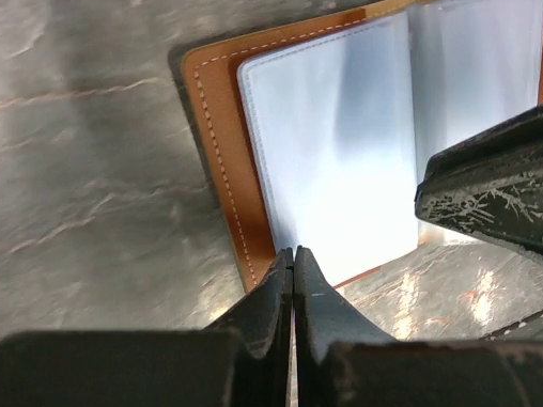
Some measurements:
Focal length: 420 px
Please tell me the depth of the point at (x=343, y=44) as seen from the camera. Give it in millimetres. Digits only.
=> 132
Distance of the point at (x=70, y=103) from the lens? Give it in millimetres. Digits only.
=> 111
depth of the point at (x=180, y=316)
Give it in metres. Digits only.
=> 0.150
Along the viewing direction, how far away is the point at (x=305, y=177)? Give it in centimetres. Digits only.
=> 14.3
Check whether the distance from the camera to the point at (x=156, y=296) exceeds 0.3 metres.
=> No
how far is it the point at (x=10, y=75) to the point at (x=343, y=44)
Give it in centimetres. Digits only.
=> 9.2
